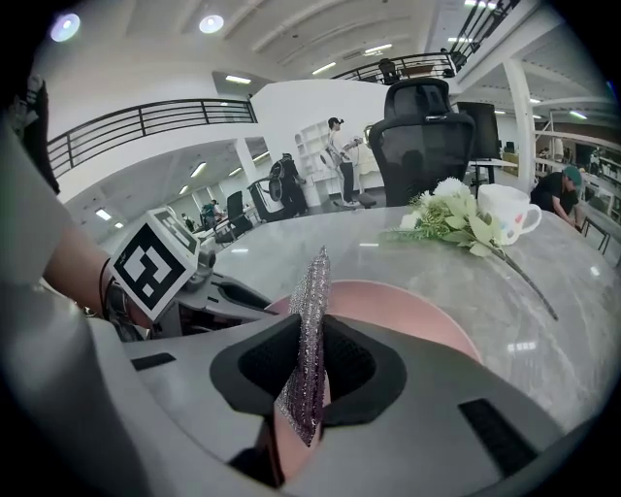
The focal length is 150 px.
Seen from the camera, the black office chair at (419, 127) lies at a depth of 39.9 cm.
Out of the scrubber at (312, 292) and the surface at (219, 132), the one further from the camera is the surface at (219, 132).
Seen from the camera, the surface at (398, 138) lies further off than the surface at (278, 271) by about 13.4 cm.
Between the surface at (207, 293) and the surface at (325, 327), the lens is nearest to the surface at (325, 327).
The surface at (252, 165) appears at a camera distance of 357.1 cm.
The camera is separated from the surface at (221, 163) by 378.6 cm.
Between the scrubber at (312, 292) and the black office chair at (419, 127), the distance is 69.3 cm.
